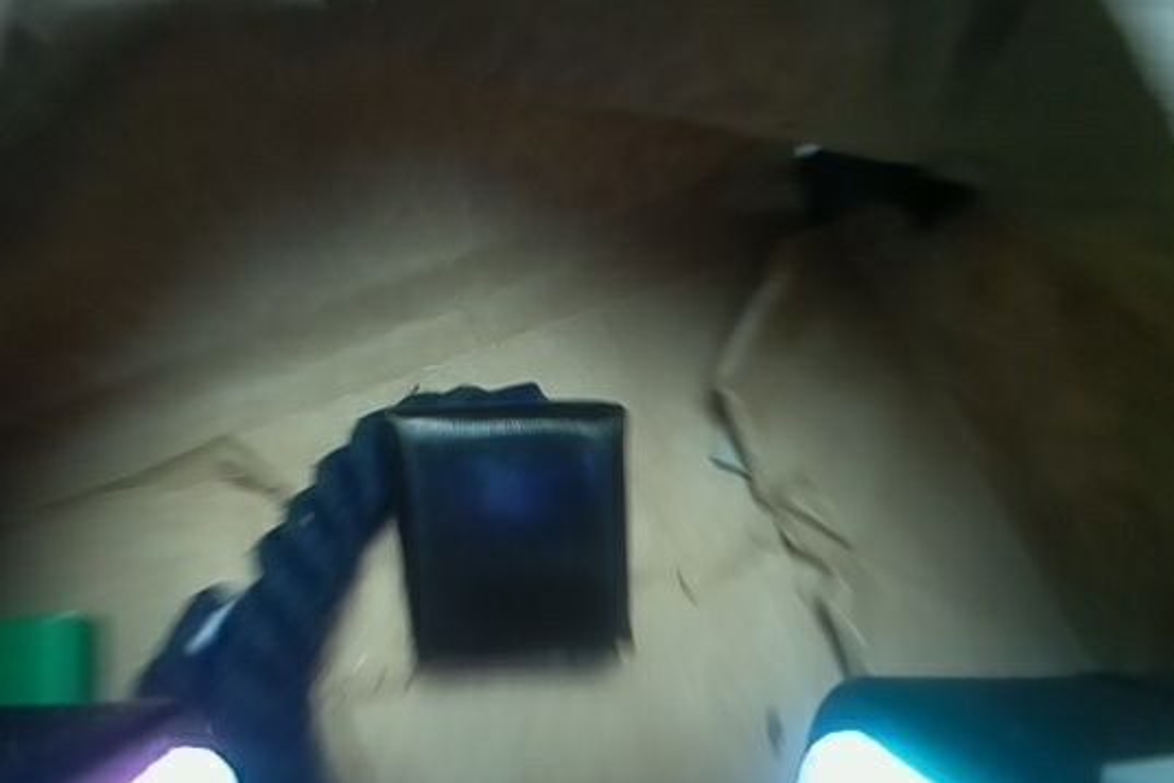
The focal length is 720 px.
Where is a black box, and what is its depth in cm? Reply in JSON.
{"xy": [514, 532], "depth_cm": 13.1}
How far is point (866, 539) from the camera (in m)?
0.16
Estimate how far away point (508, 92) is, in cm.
13.6
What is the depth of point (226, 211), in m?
0.14
